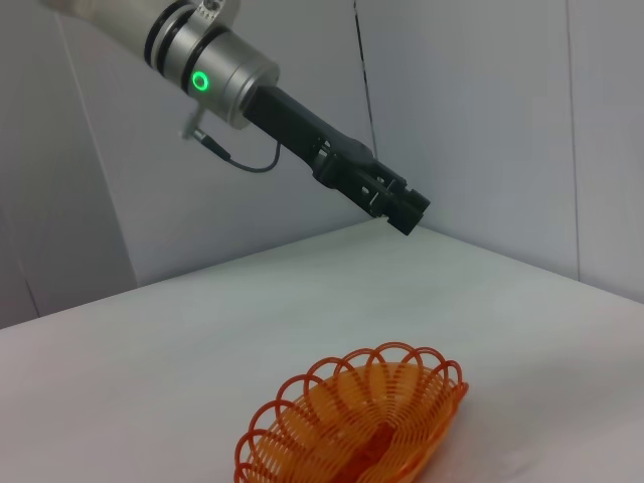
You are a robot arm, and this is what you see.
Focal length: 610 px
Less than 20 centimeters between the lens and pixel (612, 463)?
No
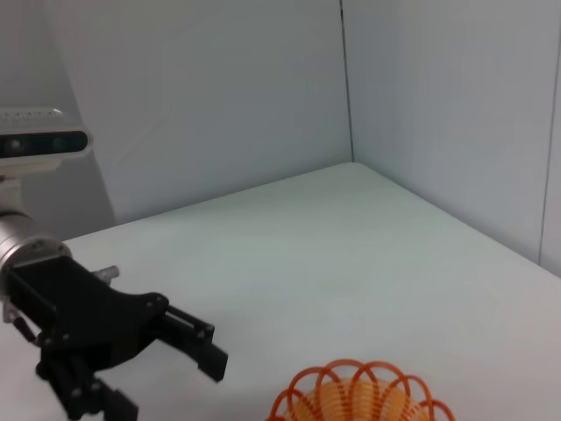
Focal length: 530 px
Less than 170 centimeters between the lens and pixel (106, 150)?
Yes
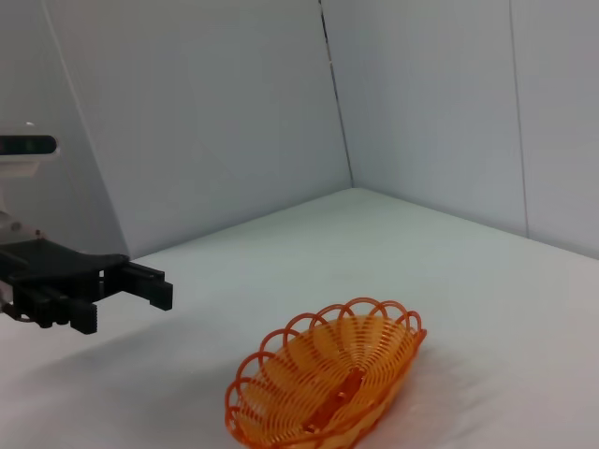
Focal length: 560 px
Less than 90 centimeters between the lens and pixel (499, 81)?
Yes
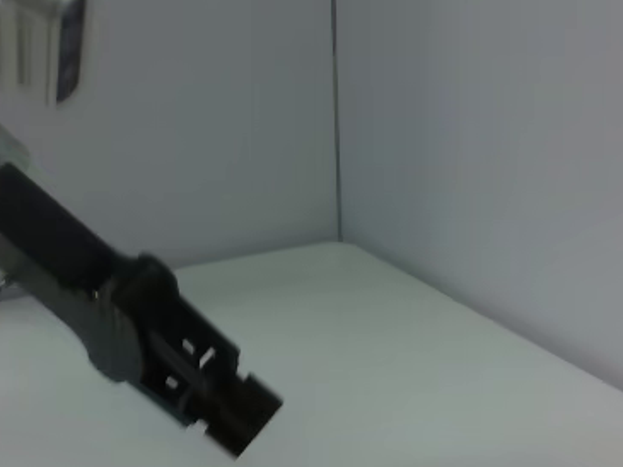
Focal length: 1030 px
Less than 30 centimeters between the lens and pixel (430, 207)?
No
